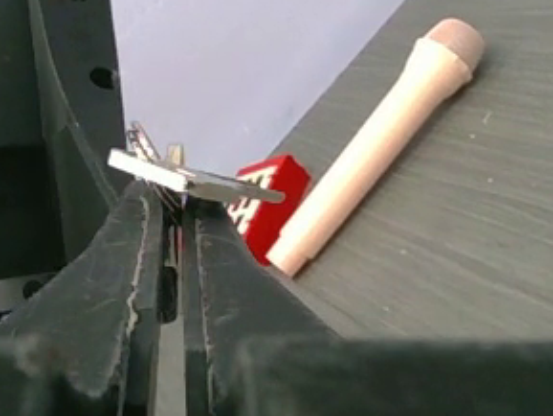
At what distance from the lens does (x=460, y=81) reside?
633 millimetres

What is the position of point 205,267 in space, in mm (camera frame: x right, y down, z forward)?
(-9, 7, 105)

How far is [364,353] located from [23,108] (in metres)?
0.203

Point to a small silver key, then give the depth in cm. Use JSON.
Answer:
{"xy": [198, 175], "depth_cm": 13.0}

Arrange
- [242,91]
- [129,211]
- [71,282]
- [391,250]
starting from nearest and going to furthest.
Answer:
[71,282], [129,211], [391,250], [242,91]

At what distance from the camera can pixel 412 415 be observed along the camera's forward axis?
1.36 inches

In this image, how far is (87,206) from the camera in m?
0.185

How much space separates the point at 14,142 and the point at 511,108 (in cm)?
43.9

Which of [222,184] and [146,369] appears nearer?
[146,369]

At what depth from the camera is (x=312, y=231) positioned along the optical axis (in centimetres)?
62.1

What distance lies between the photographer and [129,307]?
0.091 m

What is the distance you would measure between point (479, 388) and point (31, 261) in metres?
0.201

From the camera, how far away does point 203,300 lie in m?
0.095

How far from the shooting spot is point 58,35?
21.3 cm

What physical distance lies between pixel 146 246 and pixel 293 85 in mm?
783

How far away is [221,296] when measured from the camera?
9.6cm

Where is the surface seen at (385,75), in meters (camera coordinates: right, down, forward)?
(0.096, -0.119, 0.748)

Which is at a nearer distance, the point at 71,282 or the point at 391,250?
the point at 71,282
